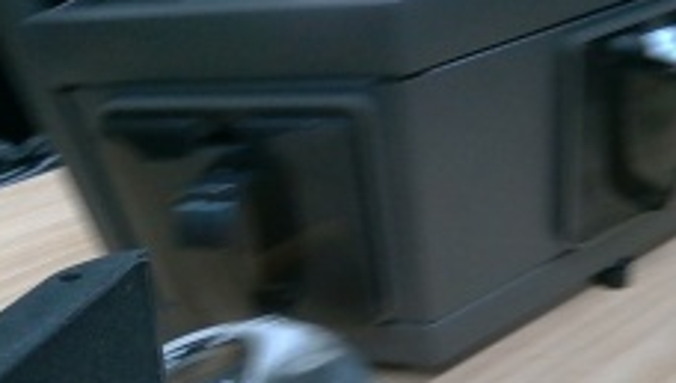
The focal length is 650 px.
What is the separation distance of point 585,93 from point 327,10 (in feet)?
0.224

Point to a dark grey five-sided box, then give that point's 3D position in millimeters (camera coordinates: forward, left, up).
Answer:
(443,102), at (138, -23, 19)

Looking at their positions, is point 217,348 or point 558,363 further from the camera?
point 558,363

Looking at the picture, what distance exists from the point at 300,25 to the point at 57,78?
0.245 feet

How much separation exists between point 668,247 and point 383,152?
0.126 metres

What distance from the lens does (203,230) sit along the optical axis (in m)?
0.138

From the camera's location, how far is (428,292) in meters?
0.157

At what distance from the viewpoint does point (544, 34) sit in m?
0.145

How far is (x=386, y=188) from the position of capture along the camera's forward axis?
0.471 feet

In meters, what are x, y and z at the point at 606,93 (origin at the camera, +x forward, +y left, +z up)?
(0.159, -0.068, 0.025)

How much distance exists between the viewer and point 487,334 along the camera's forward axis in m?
0.173

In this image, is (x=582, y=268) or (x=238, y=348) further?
(x=582, y=268)

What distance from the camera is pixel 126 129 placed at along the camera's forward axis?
0.165 meters

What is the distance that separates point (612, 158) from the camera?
0.557ft

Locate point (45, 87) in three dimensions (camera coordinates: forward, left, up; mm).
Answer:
(178, 75, 26)

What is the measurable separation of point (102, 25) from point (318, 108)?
0.059 m

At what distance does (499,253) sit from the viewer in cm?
16.5
